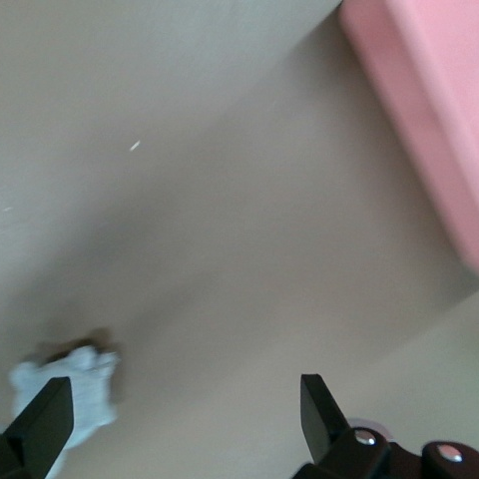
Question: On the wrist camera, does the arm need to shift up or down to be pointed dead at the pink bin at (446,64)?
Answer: Up.

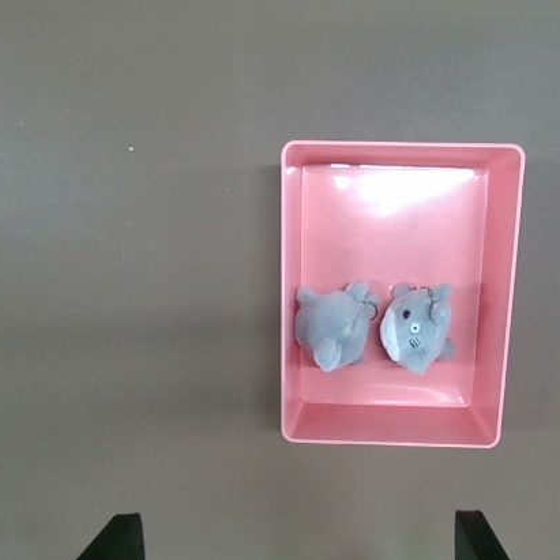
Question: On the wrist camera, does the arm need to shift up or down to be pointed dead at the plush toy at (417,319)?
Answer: Up.

